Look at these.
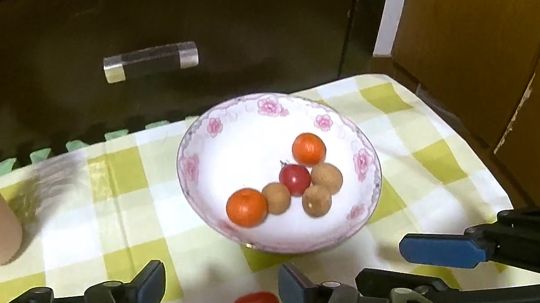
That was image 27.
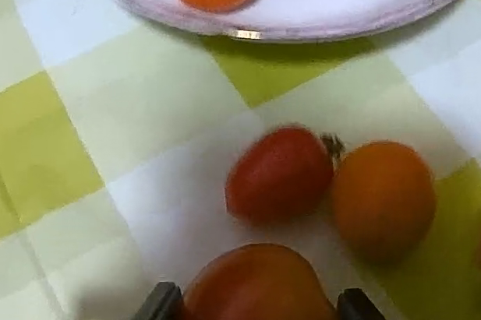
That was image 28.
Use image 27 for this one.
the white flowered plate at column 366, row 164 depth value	28.7cm
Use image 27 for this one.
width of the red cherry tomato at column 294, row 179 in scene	2.5cm
